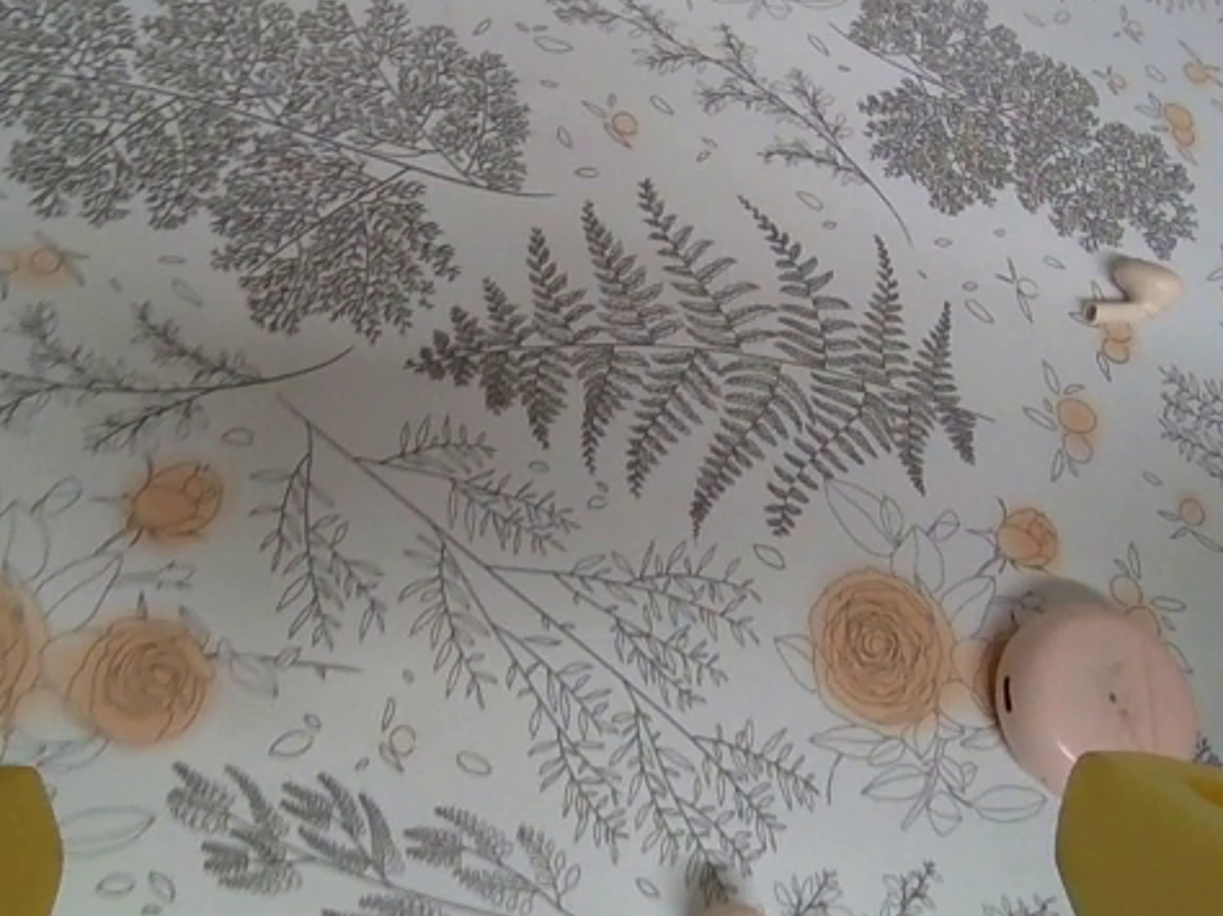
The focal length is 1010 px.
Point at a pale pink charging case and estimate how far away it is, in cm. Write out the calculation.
Location: (1087, 679)
Endpoints: (1000, 717), (1179, 668)
Size in pixels = √((1179 − 1000)² + (717 − 668)²) = 186 px
True size ≈ 4.8 cm
Depth = focal length × true size / size in pixels = 1010 × 4.8 / 186 = 26.1 cm
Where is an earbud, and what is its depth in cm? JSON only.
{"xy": [1152, 287], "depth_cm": 30.7}
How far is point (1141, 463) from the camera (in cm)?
29.2
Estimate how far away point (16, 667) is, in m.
0.209
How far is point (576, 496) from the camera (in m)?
0.249
